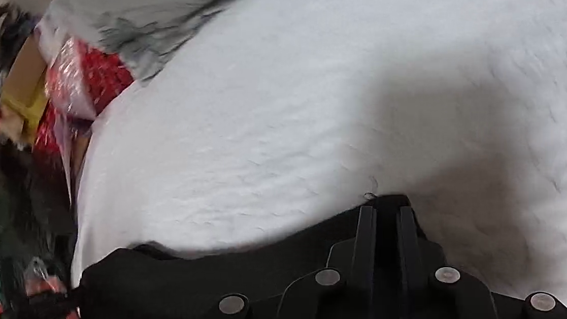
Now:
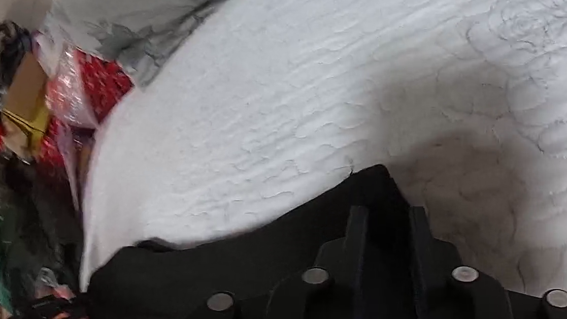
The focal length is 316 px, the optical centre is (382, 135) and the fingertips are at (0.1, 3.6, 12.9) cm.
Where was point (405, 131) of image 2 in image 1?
[424, 159]
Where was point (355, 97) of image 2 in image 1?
[371, 119]
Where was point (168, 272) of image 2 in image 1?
[169, 281]
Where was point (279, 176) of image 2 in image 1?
[289, 193]
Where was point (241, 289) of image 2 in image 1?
[252, 294]
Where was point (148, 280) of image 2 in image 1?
[147, 287]
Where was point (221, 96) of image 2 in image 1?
[229, 103]
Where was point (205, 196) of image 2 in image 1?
[209, 205]
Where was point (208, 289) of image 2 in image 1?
[215, 296]
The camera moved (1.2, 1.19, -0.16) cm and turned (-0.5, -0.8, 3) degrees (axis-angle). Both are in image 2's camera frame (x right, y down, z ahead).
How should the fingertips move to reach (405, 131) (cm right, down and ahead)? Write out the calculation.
In image 1: (424, 159)
Lens distortion: small
Corrected for the turn = (424, 159) rotated by (0.5, 0.8, -3) degrees = (430, 154)
Shift in x = 430 - 405 = 25 px
Pixels from centre = 430 - 382 = 48 px
Depth = (focal length · move right - pixels from centre · move ahead) / shift = (316 · 1.2 - 48 · (-0.16)) / 25 = (379.2 - (-7.68)) / 25 = 386.88 / 25 = 15.5 cm
Right of the camera = (x - centre x) · depth / focal length = (405 - 382) · 15.5 / 316 = 1.1 cm
Down from the camera = (y - centre y) · depth / focal length = (131 - 135) · 15.5 / 316 = -0.2 cm
From the fingertips = (right, down, depth) - fingertips = (1.1, -0.2, 15.5) - (0.1, 3.6, 12.9) = (1.0, -3.8, 2.6) cm
If I closed now, would that point be between the fingertips? no
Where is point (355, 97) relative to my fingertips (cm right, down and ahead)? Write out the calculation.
In image 1: (371, 119)
Lens distortion: small
Corrected for the turn = (371, 119) rotated by (0.5, 0.8, -3) degrees = (375, 117)
Shift in x = 375 - 355 = 20 px
Pixels from centre = 375 - 382 = -7 px
Depth = (focal length · move right - pixels from centre · move ahead) / shift = (316 · 1.2 - (-7) · (-0.16)) / 20 = (379.2 - 1.12) / 20 = 378.08 / 20 = 18.9 cm
Right of the camera = (x - centre x) · depth / focal length = (355 - 382) · 18.9 / 316 = -1.6 cm
Down from the camera = (y - centre y) · depth / focal length = (97 - 135) · 18.9 / 316 = -2.3 cm
From the fingertips = (right, down, depth) - fingertips = (-1.6, -2.3, 18.9) - (0.1, 3.6, 12.9) = (-1.7, -5.9, 6.0) cm
If I closed now, would that point be between the fingertips? no
